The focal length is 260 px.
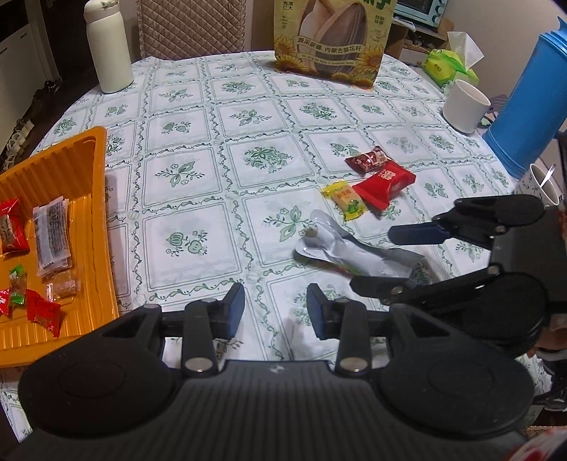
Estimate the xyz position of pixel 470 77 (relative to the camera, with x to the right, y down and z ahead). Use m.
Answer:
(0.489, -0.371, 0.454)

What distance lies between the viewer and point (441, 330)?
0.231ft

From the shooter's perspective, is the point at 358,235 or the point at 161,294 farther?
the point at 358,235

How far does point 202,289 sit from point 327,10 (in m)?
0.42

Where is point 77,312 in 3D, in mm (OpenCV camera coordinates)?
(-180, 79, 178)

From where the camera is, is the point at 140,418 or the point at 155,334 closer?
the point at 140,418

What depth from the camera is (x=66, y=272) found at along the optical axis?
0.18 m

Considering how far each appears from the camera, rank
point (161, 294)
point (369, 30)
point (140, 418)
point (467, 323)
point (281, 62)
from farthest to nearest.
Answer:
point (281, 62) → point (369, 30) → point (161, 294) → point (467, 323) → point (140, 418)

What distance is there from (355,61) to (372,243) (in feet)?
1.09

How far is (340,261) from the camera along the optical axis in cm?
21.9

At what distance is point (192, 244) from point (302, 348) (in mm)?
129

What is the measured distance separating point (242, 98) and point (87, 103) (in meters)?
0.29

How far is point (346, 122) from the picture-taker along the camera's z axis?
0.35 meters

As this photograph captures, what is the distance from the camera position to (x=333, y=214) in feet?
0.86

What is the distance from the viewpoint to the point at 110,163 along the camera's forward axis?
0.897ft

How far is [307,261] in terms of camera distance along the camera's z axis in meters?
0.23

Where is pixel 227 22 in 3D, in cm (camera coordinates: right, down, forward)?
(-19.5, -79.7, 80.6)

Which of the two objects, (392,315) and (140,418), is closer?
(140,418)

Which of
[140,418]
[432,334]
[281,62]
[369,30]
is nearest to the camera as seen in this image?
[140,418]

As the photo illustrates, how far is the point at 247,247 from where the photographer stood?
9.15 inches

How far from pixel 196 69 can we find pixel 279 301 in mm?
429

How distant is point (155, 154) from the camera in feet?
0.93

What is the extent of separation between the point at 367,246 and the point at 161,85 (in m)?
0.40
